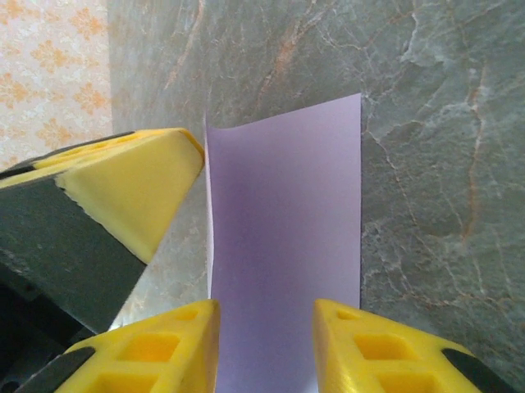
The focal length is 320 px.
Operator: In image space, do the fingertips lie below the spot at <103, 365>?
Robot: nope
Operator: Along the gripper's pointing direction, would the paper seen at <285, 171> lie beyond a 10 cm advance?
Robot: nope
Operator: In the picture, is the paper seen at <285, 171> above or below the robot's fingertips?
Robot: above
